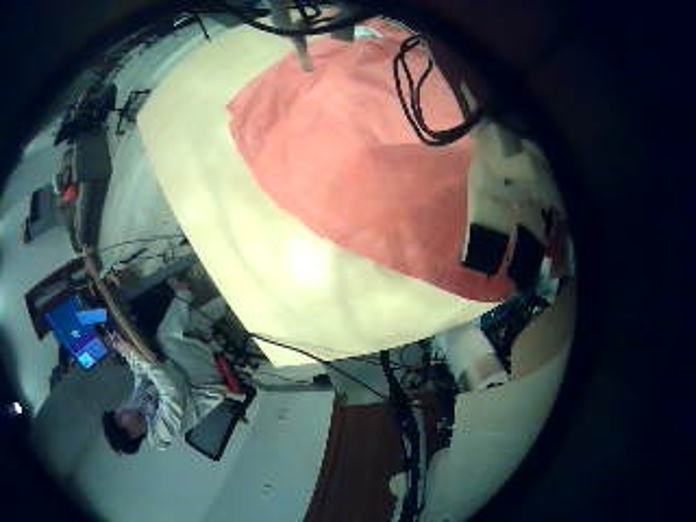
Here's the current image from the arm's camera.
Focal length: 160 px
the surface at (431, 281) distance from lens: 5.3 in
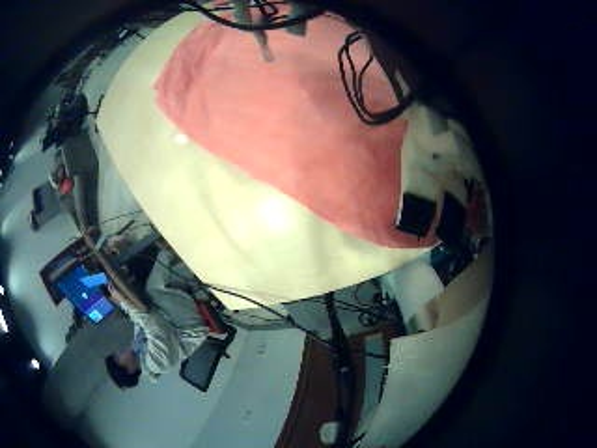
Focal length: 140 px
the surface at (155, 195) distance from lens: 9.6 in
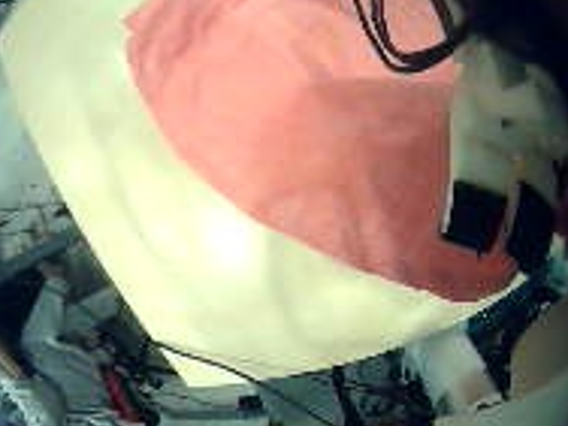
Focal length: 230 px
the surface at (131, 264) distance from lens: 9.4 in
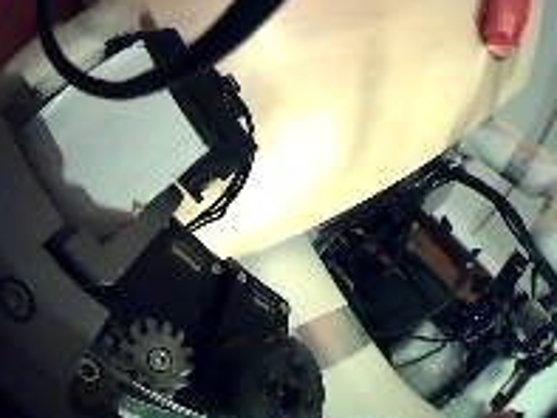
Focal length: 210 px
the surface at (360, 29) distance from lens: 3.1 in
